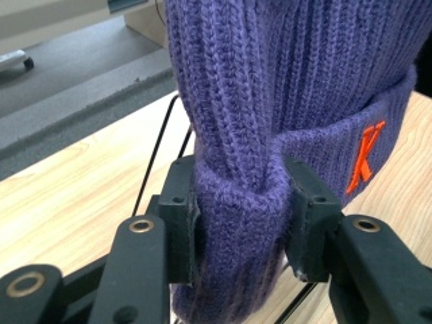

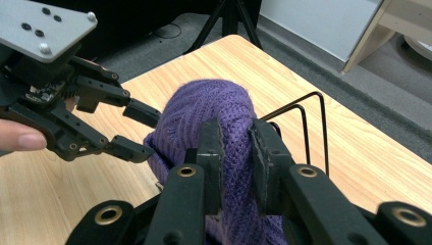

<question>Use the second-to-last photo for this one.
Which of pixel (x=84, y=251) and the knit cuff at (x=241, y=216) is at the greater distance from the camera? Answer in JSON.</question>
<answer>{"answer": "pixel (x=84, y=251)"}</answer>
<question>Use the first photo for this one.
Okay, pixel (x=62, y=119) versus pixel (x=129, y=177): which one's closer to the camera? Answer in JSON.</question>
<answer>{"answer": "pixel (x=129, y=177)"}</answer>
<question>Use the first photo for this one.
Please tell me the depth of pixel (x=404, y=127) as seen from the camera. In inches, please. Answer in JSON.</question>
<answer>{"answer_in": 19}</answer>
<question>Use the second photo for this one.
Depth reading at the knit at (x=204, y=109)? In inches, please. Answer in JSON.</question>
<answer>{"answer_in": 5}</answer>
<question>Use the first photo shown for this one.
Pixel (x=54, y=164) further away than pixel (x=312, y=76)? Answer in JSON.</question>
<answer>{"answer": true}</answer>
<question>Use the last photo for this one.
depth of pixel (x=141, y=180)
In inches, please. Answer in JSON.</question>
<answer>{"answer_in": 13}</answer>
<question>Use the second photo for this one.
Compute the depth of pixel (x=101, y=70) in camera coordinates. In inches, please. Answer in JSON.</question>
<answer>{"answer_in": 9}</answer>
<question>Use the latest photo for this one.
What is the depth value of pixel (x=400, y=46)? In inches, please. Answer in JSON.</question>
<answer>{"answer_in": 60}</answer>
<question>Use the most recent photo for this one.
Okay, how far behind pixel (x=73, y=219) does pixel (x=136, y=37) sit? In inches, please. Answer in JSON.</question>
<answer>{"answer_in": 47}</answer>
